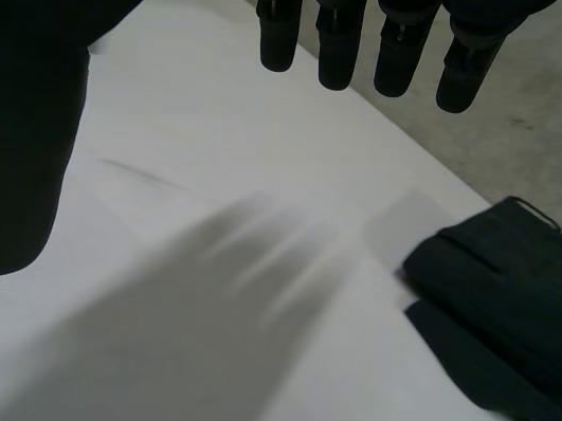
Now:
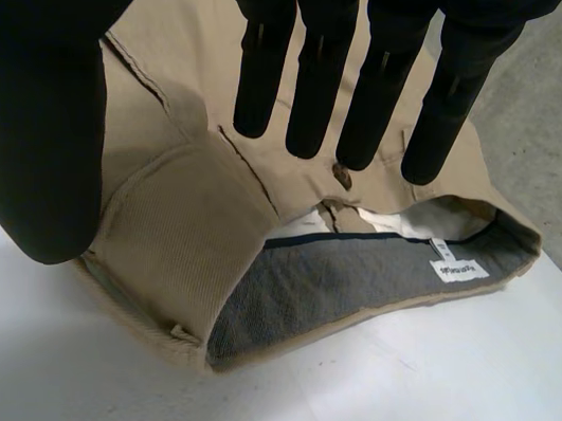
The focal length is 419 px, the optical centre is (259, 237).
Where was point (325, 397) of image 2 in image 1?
[148, 231]
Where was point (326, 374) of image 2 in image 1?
[148, 218]
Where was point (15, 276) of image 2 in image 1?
out of view
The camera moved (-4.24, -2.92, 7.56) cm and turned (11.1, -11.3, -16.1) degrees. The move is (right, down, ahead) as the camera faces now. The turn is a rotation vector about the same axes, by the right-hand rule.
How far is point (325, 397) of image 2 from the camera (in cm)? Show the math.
Same point in image 1: (148, 231)
Lens distortion: small
With the camera's turn undone = (148, 231) rotated by (-11.1, 11.3, 16.1) degrees = (226, 292)
Parallax in y = 292 − 397 = -105 px
Pixels from centre = 292 − 237 = 55 px
Depth = (focal length × move down − pixels from centre × move ahead) / parallax = (419 × (-2.92) − 55 × 7.56) / (-105) = (-1223.48 − 415.8) / (-105) = -1639.28 / (-105) = 15.6 cm
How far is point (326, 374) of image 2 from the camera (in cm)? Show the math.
Same point in image 1: (148, 218)
Lens distortion: small
With the camera's turn undone = (148, 218) rotated by (-11.1, 11.3, 16.1) degrees = (230, 280)
Parallax in x = 230 − 326 = -96 px
Pixels from centre = 230 − 259 = -29 px
Depth = (focal length × move right − pixels from centre × move ahead) / parallax = (419 × (-4.24) − (-29) × 7.56) / (-96) = (-1776.56 − (-219.24)) / (-96) = -1557.32 / (-96) = 16.2 cm
